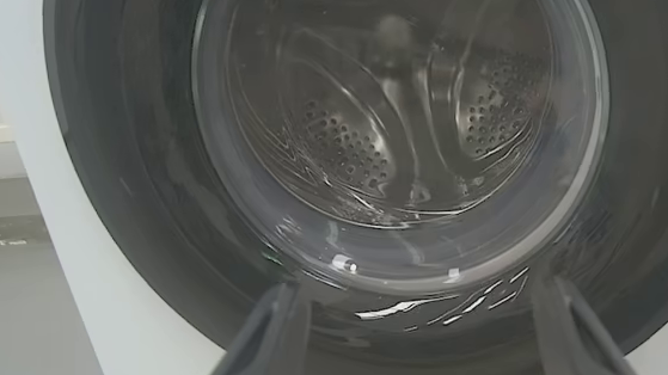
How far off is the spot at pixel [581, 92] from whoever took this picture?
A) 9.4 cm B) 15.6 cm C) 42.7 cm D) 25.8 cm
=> C) 42.7 cm
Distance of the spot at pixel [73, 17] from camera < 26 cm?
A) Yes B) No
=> B) No
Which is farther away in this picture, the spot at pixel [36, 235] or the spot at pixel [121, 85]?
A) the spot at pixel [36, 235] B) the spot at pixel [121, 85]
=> A) the spot at pixel [36, 235]
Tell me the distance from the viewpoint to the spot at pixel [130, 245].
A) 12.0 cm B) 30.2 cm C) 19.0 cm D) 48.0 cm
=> D) 48.0 cm
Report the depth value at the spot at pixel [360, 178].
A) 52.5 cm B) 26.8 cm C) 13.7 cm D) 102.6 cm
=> A) 52.5 cm
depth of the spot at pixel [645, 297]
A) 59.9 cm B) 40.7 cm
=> B) 40.7 cm
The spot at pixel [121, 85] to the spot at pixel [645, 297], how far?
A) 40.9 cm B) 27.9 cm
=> A) 40.9 cm
